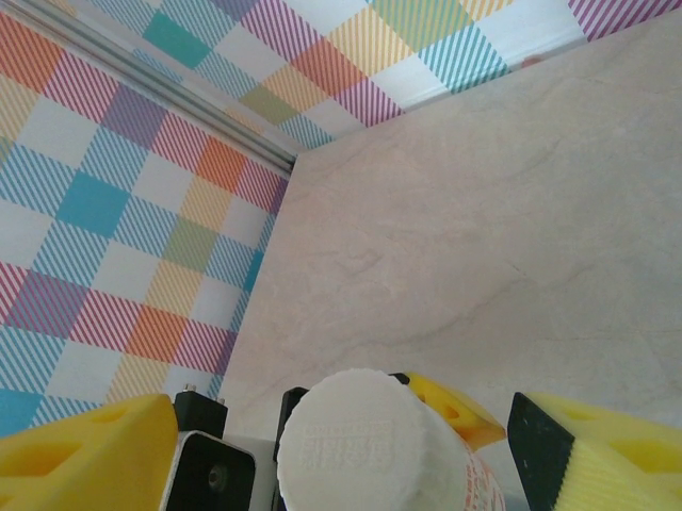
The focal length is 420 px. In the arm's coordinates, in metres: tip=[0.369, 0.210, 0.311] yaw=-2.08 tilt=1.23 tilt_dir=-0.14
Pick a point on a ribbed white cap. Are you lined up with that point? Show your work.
Ribbed white cap: at (357, 446)
Where the gripper would land if lowered straight down: (371, 422)
Offset right in the image ≈ -0.003 m
Offset up in the image ≈ -0.004 m
Image right, in the arm's axes = (cos(yaw), sin(yaw)) = (cos(-2.08), sin(-2.08)) = (-0.487, -0.873)
Image up, in the arm's axes = (-sin(yaw), cos(yaw)) = (0.873, -0.487)
Move = offset right × image right + offset up × image up = -0.003 × (-0.487, -0.873) + (-0.004) × (0.873, -0.487) = (-0.002, 0.005) m
Goal = tip + move = (0.369, 0.210) + (-0.002, 0.005) = (0.367, 0.215) m
Distance to move = √((-0.002)² + 0.005²) = 0.005 m
Lined up (within 0.02 m)? 0.005 < 0.02, so yes
